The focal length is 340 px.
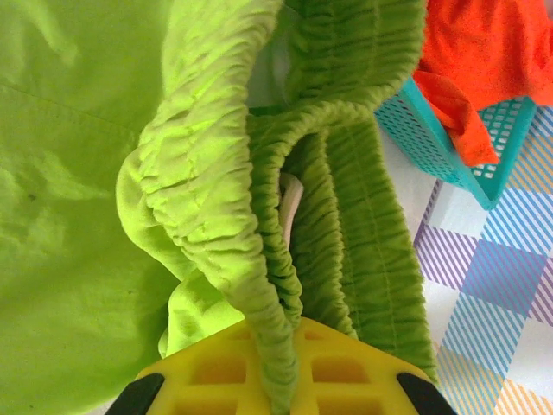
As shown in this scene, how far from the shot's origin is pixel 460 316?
1.671ft

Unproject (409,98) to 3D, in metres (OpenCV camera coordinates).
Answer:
(0.112, -0.090, 0.274)

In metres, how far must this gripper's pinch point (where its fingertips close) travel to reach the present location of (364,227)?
0.052

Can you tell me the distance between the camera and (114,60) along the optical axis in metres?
0.189

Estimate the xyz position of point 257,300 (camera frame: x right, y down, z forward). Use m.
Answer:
(-0.003, 0.018, 0.066)

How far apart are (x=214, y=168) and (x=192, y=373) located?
4.1 cm

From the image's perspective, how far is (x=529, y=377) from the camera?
43.6 centimetres

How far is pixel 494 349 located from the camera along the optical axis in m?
0.469

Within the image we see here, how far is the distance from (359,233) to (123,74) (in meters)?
0.162

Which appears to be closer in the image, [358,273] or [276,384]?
[276,384]

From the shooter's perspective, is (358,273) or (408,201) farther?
(408,201)

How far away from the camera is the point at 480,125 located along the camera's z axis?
289 millimetres

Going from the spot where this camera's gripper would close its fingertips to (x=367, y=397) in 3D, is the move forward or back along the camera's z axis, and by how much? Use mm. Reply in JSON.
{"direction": "back", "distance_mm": 36}

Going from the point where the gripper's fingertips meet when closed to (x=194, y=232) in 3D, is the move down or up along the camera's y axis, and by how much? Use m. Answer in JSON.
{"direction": "up", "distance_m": 0.030}

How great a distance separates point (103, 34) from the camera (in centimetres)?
18.3

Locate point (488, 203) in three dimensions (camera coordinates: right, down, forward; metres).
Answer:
(0.271, -0.006, 0.423)

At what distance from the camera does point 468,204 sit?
54.8cm

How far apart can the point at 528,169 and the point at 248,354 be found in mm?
590

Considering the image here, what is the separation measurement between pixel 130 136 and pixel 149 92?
0.093ft

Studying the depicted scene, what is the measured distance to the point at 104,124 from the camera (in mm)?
193

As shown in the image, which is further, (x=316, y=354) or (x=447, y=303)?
(x=447, y=303)

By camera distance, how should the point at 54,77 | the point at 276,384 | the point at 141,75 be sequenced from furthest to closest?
the point at 141,75 → the point at 54,77 → the point at 276,384

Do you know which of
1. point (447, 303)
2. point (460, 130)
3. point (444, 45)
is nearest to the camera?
point (460, 130)

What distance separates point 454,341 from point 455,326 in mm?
23

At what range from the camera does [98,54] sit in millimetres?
184

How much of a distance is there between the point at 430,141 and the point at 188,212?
33.8cm

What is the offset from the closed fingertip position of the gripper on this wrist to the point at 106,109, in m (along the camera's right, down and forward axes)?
(-0.096, -0.092, 0.100)
